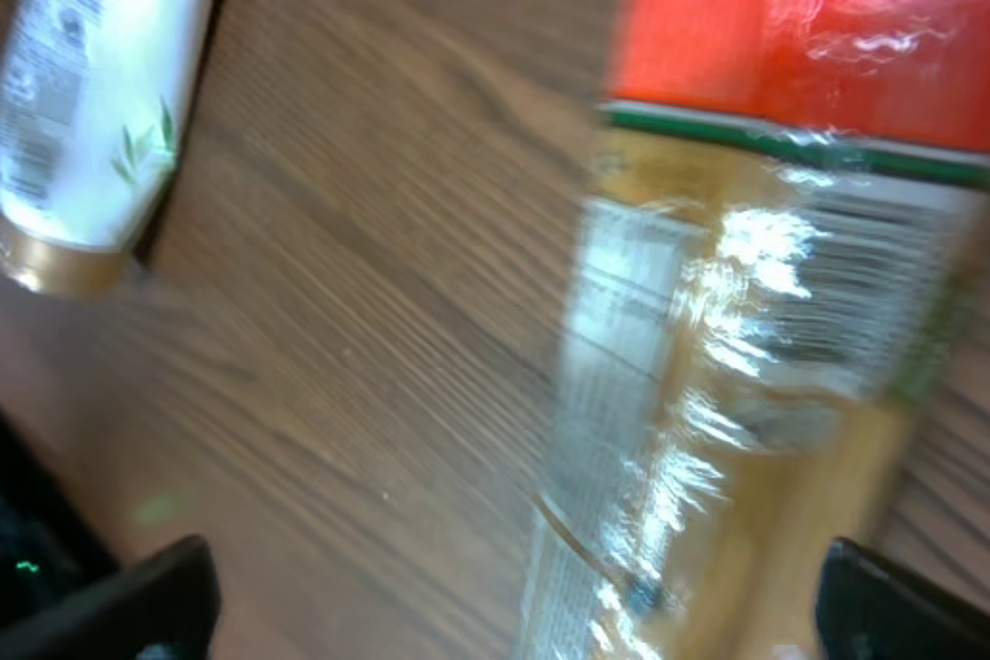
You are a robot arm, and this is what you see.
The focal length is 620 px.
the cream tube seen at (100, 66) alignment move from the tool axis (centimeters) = left 15.5, up 7.0
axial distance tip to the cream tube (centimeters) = 17.7
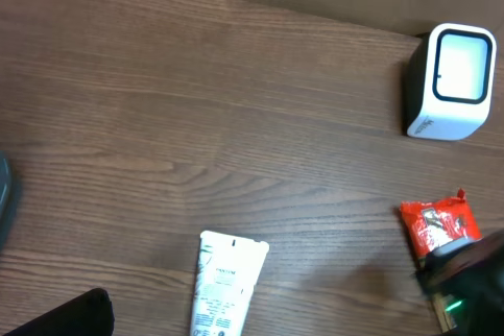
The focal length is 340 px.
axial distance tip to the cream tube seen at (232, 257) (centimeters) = 22.8
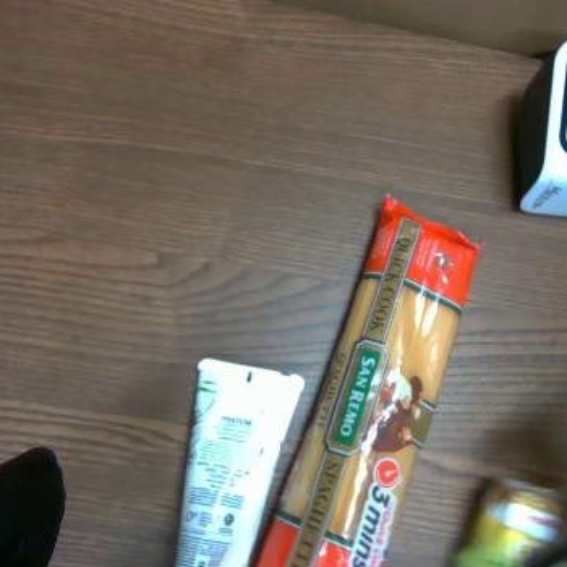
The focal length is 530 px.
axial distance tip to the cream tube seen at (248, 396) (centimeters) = 23.0
